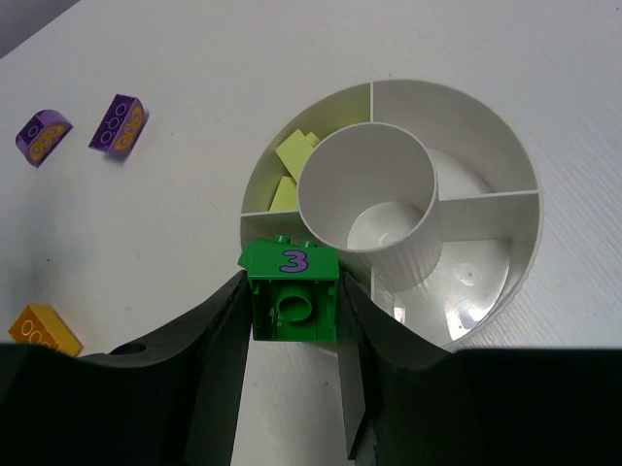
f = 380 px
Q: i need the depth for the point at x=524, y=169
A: Maybe 17.2 centimeters.
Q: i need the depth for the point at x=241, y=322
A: Maybe 11.9 centimeters.
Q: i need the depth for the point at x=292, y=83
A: Maybe 34.8 centimeters.
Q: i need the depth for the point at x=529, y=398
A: Maybe 3.2 centimeters.
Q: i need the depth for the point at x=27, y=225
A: Maybe 40.9 centimeters.
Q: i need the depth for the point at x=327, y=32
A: Maybe 35.4 centimeters.
